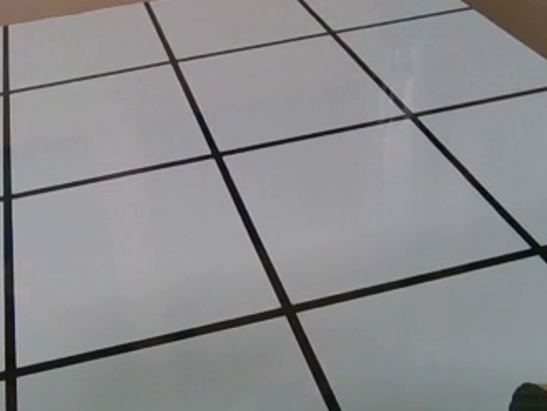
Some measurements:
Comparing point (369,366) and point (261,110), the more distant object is point (261,110).
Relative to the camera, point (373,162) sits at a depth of 12.3 inches.
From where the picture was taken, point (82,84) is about 14.5 inches away.
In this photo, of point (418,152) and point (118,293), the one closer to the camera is point (118,293).
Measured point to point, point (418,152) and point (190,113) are 4.6 inches apart.
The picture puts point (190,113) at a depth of 13.6 inches.
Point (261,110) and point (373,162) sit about 2.7 inches from each other.
